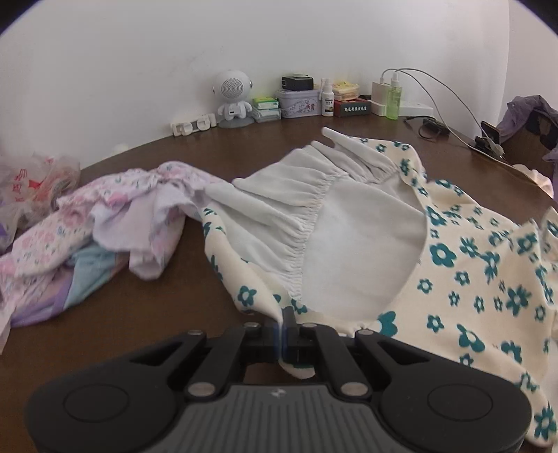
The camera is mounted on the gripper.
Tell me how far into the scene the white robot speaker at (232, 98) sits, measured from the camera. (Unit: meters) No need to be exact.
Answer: 0.48 m.
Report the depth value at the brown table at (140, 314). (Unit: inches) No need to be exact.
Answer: 8 in.
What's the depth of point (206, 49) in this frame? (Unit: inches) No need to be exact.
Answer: 17 in.
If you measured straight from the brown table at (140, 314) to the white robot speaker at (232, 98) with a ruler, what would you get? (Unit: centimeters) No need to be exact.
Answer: 47 cm.
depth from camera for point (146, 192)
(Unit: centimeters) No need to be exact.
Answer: 26 cm.
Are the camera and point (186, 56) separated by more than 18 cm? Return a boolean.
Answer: True
